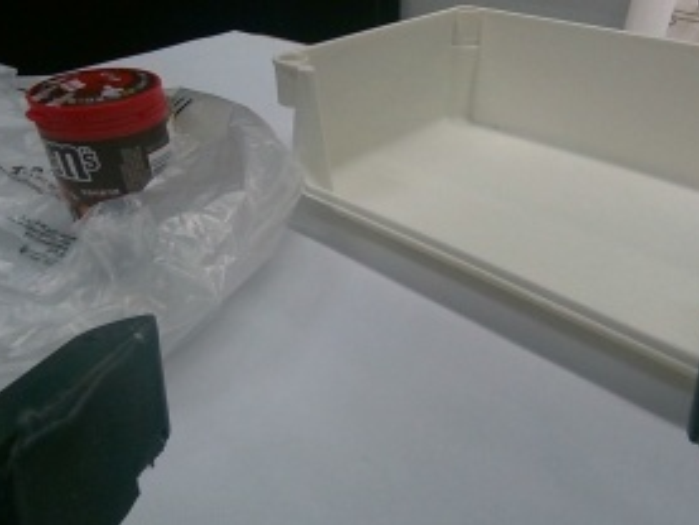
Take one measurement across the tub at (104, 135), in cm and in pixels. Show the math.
Real size ≈ 6.2 cm
Opposite edges: (49, 152), (169, 105)
Size in the image = √((169 − 49)² + (152 − 105)²) = 129 px
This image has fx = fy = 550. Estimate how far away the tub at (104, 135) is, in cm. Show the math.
Distance = focal length × real size / size in the image = 550 × 6.2 / 129 = 26.4 cm
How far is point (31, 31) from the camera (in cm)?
102.8
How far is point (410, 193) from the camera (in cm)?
34.2
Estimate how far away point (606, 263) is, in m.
0.288
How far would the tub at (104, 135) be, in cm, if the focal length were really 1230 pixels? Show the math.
Distance = focal length × real size / size in the image = 1230 × 6.2 / 129 = 59.1 cm
